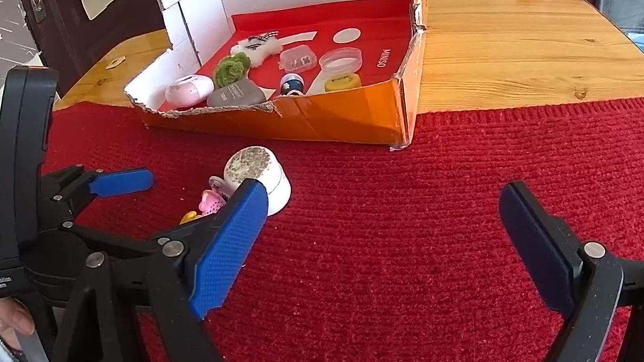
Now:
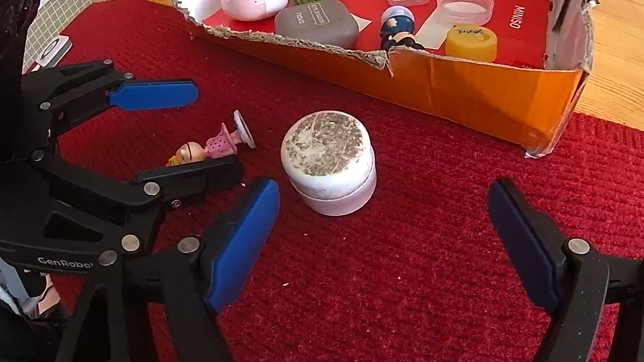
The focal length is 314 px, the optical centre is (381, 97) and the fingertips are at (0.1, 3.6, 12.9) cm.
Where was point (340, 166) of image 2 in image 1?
[258, 174]
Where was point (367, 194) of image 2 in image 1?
[285, 196]
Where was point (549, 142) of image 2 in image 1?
[402, 135]
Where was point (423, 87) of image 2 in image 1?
[303, 120]
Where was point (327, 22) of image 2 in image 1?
[242, 95]
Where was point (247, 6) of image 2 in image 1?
[185, 95]
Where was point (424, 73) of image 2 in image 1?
[297, 108]
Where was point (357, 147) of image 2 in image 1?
[267, 162]
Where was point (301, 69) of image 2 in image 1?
[229, 132]
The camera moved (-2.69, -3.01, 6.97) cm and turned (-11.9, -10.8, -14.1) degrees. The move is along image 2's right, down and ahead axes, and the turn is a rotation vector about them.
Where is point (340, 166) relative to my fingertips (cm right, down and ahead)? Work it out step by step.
Same point in image 1: (258, 174)
Lens distortion: small
With the camera's turn undone = (258, 174) rotated by (11.9, 10.8, 14.1) degrees = (318, 83)
Shift in y = 83 - 166 = -83 px
Pixels from centre = 83 - 97 = -14 px
Depth = (focal length * move down - pixels from centre * move ahead) / shift = (314 * (-3.01) - (-14) * 6.97) / (-83) = (-945.14 - (-97.58)) / (-83) = -847.56 / (-83) = 10.2 cm
Right of the camera = (x - centre x) * depth / focal length = (340 - 381) * 10.2 / 314 = -1.3 cm
Down from the camera = (y - centre y) * depth / focal length = (166 - 97) * 10.2 / 314 = 2.2 cm
From the fingertips = (right, down, depth) - fingertips = (-1.3, 2.2, 10.2) - (0.1, 3.6, 12.9) = (-1.4, -1.4, -2.7) cm
Between the fingers? no
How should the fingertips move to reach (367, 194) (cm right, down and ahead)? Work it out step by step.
Same point in image 1: (285, 196)
Lens distortion: small
With the camera's turn undone = (285, 196) rotated by (11.9, 10.8, 14.1) degrees = (337, 109)
Shift in y = 109 - 194 = -85 px
Pixels from centre = 109 - 97 = 12 px
Depth = (focal length * move down - pixels from centre * move ahead) / shift = (314 * (-3.01) - 12 * 6.97) / (-85) = (-945.14 - 83.64) / (-85) = -1028.78 / (-85) = 12.1 cm
Right of the camera ≈ -0.6 cm
Down from the camera ≈ 3.9 cm
From the fingertips = (right, down, depth) - fingertips = (-0.6, 3.9, 12.1) - (0.1, 3.6, 12.9) = (-0.7, 0.3, -0.8) cm
Between the fingers? yes
